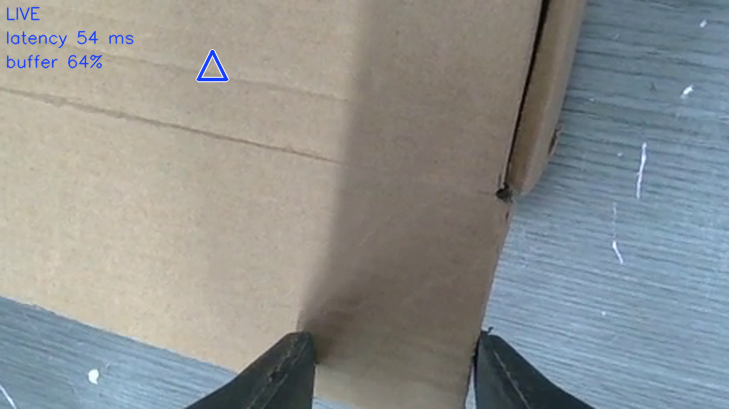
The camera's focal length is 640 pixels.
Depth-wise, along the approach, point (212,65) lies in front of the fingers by 4 cm.
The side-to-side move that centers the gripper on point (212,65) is 4 cm to the left.
